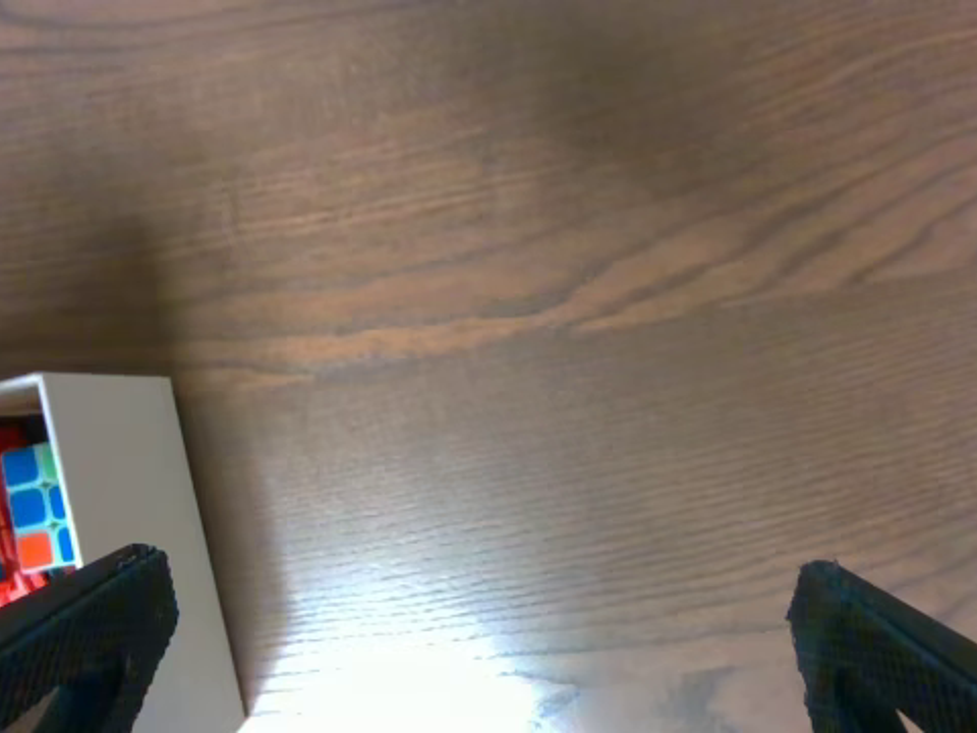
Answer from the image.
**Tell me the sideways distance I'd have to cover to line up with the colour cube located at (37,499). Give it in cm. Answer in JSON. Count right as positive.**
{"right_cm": -19.9}

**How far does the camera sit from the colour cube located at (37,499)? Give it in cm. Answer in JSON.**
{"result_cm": 29.5}

